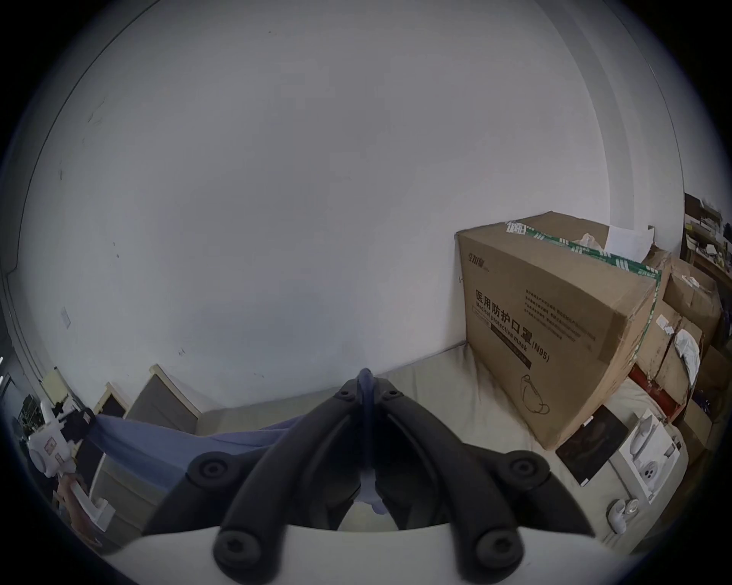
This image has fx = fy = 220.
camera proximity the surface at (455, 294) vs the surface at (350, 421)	the surface at (350, 421)
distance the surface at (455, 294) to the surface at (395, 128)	631 millimetres
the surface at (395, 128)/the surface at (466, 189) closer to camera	the surface at (395, 128)
